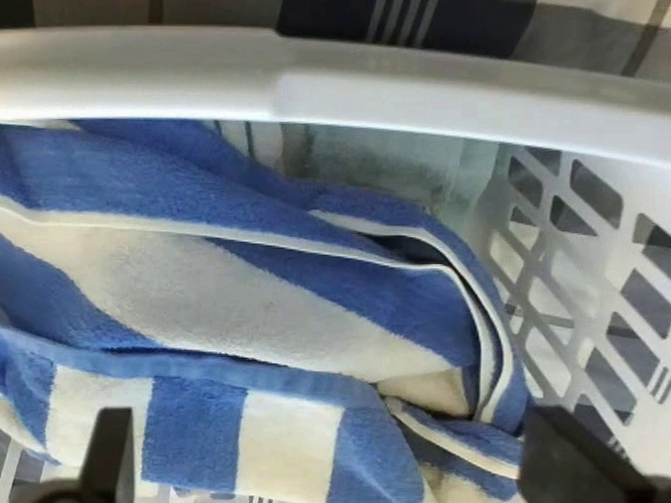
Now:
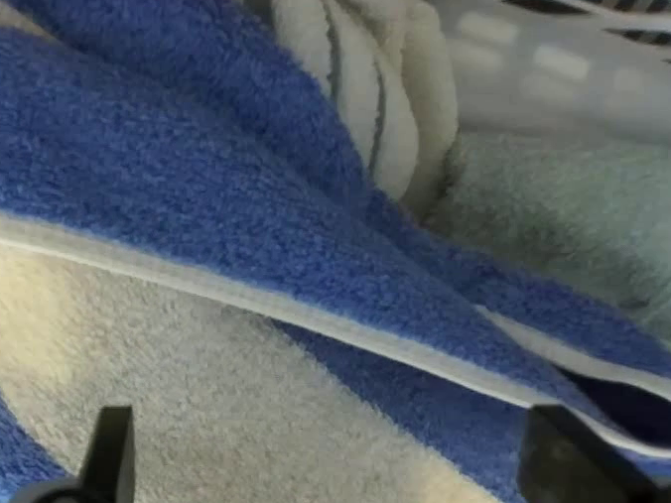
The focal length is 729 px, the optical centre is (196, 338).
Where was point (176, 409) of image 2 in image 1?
[166, 286]
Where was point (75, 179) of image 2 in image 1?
[100, 191]
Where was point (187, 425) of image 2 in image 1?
[172, 293]
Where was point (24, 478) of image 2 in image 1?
[103, 332]
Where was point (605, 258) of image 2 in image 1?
[405, 168]
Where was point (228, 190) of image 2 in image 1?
[166, 182]
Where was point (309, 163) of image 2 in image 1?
[205, 160]
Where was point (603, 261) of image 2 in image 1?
[405, 170]
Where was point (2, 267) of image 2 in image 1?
[75, 237]
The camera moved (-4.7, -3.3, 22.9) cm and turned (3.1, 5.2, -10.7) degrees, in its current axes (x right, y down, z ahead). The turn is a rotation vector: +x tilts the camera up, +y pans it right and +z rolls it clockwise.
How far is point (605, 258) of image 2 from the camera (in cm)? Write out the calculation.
Same point in image 1: (405, 168)
Lens distortion: small
Corrected for the turn = (405, 168) rotated by (-3.1, -5.2, 10.7) degrees = (357, 246)
Parallax in x = 357 - 605 = -248 px
Pixels from centre = 357 - 196 = 161 px
Depth = (focal length × move right - pixels from centre × move ahead) / parallax = (729 × (-4.7) - 161 × 22.9) / (-248) = (-3426.3 - 3686.9) / (-248) = -7113.2 / (-248) = 28.7 cm
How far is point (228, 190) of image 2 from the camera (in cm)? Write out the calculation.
Same point in image 1: (166, 182)
Lens distortion: small
Corrected for the turn = (166, 182) rotated by (-3.1, -5.2, 10.7) degrees = (126, 213)
Parallax in x = 126 - 228 = -102 px
Pixels from centre = 126 - 196 = -70 px
Depth = (focal length × move right - pixels from centre × move ahead) / parallax = (729 × (-4.7) - (-70) × 22.9) / (-102) = (-3426.3 - (-1603)) / (-102) = -1823.3 / (-102) = 17.9 cm
